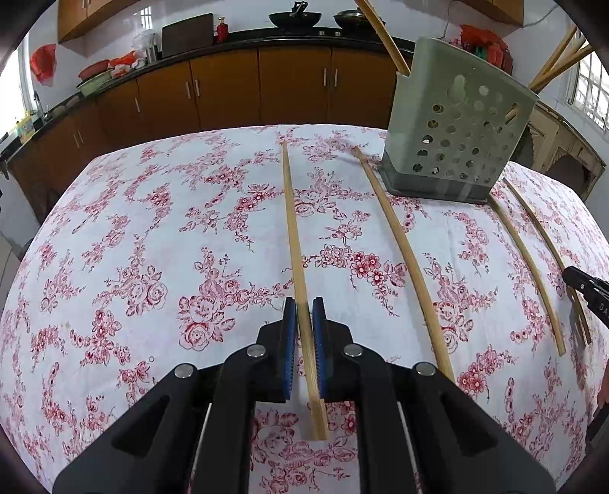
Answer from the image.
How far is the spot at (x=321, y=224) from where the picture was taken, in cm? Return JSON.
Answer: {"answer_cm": 18}
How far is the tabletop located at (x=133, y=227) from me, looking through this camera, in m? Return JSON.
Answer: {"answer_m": 0.17}
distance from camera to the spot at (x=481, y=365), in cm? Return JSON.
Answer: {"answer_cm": 10}
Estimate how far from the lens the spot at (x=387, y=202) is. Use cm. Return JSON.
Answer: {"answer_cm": 19}
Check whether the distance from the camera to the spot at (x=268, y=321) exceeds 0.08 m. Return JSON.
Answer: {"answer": true}
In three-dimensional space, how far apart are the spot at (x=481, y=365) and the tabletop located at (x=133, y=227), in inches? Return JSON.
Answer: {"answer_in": 11}
